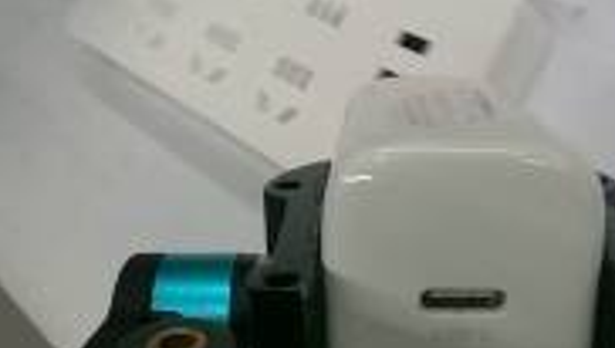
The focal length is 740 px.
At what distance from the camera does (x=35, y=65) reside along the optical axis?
41.2 cm

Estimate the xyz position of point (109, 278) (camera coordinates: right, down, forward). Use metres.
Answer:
(-0.088, 0.047, 0.336)

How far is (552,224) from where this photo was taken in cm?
7.8

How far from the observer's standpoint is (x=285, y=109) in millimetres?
262

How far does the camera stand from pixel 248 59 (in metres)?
0.280

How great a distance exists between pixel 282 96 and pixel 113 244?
124mm

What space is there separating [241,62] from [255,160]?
0.043 metres

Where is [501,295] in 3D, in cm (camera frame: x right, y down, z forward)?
(2.2, 1.4, 8.1)

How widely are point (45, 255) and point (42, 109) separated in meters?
0.081

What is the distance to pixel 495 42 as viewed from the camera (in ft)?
0.722

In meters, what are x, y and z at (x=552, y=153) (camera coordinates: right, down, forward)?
(0.026, -0.002, 0.077)

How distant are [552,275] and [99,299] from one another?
287 millimetres

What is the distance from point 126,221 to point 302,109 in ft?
0.400

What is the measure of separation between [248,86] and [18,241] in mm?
177

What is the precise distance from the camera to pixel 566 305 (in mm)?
81

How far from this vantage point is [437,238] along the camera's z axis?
0.262ft

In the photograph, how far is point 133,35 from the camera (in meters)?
0.323

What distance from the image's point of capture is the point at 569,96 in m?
0.232
